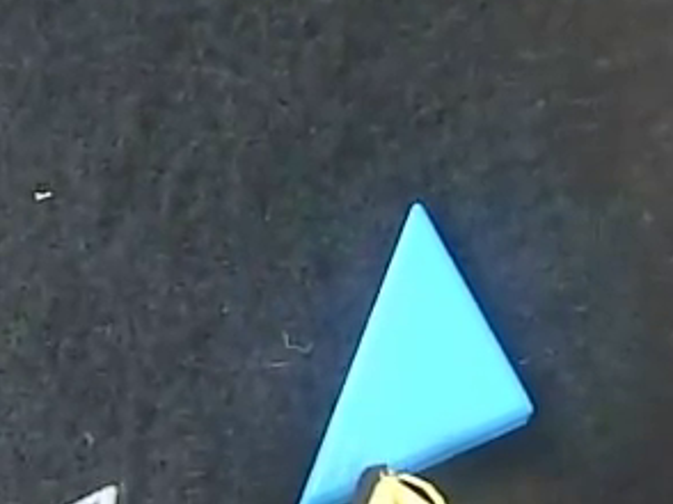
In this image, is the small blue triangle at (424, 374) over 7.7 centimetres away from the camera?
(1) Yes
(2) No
1
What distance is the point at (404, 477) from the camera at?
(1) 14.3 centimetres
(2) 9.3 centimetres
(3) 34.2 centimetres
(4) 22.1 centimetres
1
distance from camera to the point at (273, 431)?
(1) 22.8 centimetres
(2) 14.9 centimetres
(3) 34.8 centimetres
2
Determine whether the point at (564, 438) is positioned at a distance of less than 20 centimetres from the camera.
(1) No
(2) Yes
2
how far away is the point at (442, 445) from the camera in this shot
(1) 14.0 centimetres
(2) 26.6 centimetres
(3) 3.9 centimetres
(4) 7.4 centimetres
1
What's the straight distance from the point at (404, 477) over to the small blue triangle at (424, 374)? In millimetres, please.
14 millimetres
